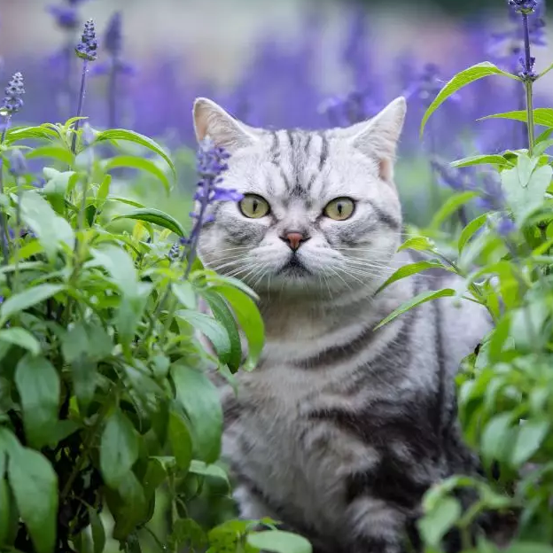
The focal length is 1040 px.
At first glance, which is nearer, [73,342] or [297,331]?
[73,342]

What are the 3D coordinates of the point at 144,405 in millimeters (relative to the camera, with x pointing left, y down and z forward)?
(265, 259, 2090)

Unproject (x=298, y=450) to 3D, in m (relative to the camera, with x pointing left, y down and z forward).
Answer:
(-0.06, 0.47, 2.80)

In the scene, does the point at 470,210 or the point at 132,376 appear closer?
the point at 132,376

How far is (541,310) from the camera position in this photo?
1.86 metres

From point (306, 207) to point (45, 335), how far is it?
0.97 metres

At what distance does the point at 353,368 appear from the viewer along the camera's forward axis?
2.80 m

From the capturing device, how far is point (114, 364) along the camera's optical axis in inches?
82.9

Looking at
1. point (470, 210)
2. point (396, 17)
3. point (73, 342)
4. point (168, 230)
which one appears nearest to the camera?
point (73, 342)

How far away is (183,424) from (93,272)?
363mm

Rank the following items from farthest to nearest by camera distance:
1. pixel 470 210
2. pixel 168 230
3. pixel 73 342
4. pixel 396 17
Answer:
pixel 396 17 → pixel 470 210 → pixel 168 230 → pixel 73 342

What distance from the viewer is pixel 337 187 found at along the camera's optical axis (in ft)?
9.52

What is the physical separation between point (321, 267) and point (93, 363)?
0.87 metres

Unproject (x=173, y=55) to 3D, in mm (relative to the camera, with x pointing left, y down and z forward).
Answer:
(711, -1524, 7191)

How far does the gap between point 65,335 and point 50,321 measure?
0.10 metres

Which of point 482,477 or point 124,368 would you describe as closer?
point 124,368

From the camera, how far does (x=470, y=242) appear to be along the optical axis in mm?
2667

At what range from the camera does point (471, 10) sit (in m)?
9.71

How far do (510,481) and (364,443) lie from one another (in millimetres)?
496

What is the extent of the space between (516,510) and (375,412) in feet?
1.46

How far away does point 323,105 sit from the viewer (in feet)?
12.3

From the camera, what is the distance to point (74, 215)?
2.38m

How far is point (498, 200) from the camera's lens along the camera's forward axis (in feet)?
6.11
